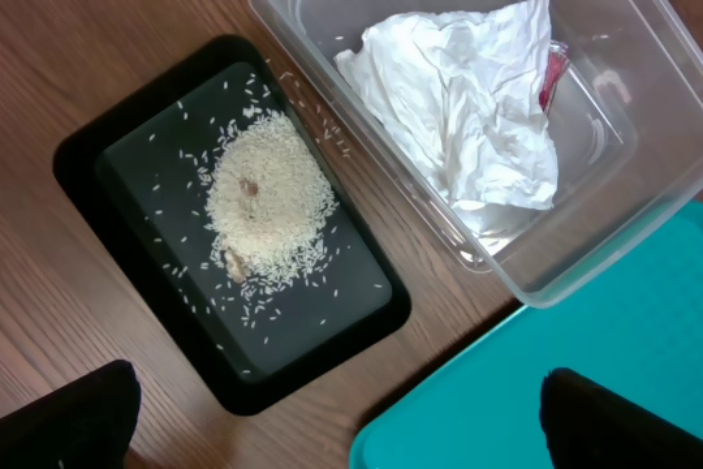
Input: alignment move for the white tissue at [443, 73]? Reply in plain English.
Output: To line the gripper up with the white tissue at [443, 73], it should move 0.077 m right and 0.042 m up.
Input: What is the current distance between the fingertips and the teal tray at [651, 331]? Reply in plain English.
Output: Measured from the fingertips, the teal tray at [651, 331] is 0.432 m away.
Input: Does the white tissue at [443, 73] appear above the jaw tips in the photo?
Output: Yes.
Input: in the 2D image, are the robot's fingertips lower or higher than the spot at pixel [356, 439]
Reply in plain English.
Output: The robot's fingertips are higher in the 2D image.
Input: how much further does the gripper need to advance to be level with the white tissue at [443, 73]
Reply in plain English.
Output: In the gripper's forward direction, the gap from the tips to the white tissue at [443, 73] measures 0.274 m.
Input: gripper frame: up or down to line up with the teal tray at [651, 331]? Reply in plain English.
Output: In the gripper's own frame, the vertical direction toward the teal tray at [651, 331] is down.
